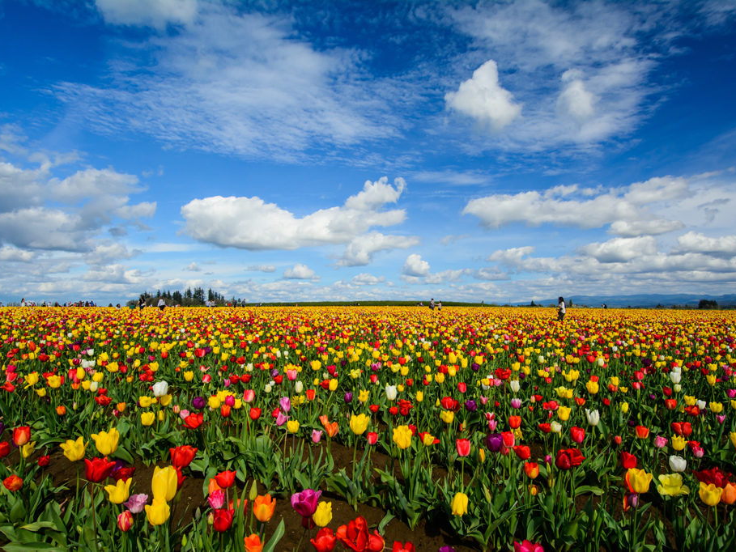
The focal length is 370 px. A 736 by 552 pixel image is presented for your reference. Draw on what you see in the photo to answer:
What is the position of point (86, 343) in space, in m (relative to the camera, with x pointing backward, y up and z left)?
(-9.01, -1.61, 6.59)

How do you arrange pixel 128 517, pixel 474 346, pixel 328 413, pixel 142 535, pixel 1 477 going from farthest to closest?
pixel 474 346 → pixel 328 413 → pixel 1 477 → pixel 142 535 → pixel 128 517

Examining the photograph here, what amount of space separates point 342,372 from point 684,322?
65.8 feet

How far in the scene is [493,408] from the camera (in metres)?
4.94

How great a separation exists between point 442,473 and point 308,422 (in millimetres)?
1611

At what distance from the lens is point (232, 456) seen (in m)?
3.66

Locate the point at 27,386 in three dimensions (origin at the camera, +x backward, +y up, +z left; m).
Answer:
(-5.02, -1.45, 4.41)

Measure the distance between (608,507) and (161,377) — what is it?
6.51 meters

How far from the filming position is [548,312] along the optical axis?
1317 inches

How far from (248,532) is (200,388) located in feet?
12.3

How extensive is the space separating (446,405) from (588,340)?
8402 millimetres

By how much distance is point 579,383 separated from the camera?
603 cm

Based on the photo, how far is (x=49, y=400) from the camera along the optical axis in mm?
5340

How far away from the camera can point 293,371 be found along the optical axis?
4899mm

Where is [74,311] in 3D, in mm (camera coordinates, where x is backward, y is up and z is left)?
(-22206, -2092, 16876)

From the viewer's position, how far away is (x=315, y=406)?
5060 mm

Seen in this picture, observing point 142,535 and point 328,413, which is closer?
point 142,535

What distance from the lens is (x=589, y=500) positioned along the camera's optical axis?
103 inches

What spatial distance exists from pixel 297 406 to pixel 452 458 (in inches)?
85.3

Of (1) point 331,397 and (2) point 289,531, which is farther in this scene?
(1) point 331,397

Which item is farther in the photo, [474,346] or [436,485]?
[474,346]

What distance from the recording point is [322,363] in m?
7.22

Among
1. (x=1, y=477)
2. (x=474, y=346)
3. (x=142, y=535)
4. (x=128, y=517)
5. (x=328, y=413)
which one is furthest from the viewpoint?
(x=474, y=346)
